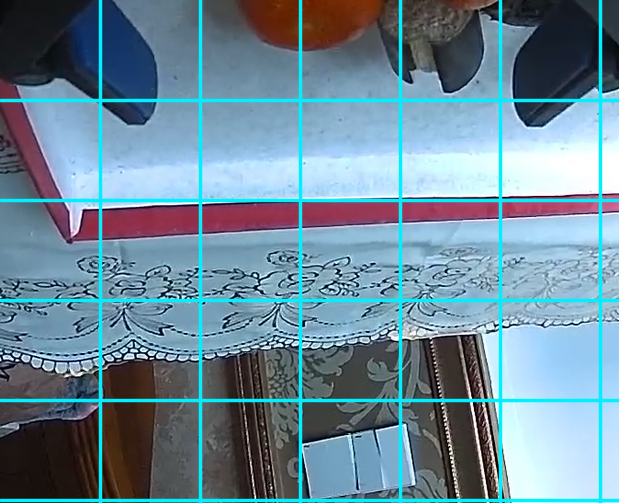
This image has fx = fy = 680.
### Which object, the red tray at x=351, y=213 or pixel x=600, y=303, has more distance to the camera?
pixel x=600, y=303

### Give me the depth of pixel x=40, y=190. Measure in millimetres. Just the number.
255

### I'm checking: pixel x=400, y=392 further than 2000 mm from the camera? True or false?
false

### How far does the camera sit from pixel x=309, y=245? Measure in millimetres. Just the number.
426

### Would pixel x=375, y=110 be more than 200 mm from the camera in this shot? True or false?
true

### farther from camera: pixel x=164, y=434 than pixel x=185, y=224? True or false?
true

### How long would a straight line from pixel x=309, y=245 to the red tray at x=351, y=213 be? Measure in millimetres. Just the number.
106

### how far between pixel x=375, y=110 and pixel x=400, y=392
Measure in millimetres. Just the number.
716

